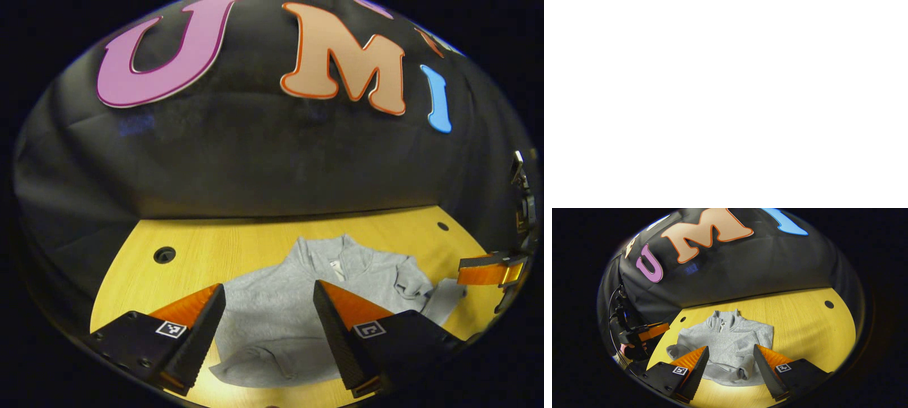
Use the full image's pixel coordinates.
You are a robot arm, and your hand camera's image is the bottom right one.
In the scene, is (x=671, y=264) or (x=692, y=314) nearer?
(x=671, y=264)

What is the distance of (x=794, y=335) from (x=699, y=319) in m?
0.446

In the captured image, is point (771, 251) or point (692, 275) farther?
point (692, 275)

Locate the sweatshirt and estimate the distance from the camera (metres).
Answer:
(724, 347), 0.262 metres

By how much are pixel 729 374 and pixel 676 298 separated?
1.896 feet

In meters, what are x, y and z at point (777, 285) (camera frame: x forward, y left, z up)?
(0.359, -0.217, 0.130)

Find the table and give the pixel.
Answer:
(810, 327)

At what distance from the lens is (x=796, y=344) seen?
19.0 centimetres

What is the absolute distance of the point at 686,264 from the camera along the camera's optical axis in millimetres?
347

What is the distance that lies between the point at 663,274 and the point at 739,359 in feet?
1.962

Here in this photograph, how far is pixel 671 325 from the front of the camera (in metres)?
0.527

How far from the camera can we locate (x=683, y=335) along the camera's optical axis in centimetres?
37.4

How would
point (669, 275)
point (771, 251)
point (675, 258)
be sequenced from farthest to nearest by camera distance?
point (669, 275), point (675, 258), point (771, 251)

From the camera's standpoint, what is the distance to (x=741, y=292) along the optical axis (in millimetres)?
429

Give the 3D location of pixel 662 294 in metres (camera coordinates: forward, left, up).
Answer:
(0.475, 0.469, 0.124)

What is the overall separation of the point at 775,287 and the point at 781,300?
0.254ft

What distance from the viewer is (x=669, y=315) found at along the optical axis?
0.648 m

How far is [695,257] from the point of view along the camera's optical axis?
31.8 cm

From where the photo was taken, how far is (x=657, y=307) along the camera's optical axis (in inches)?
21.66
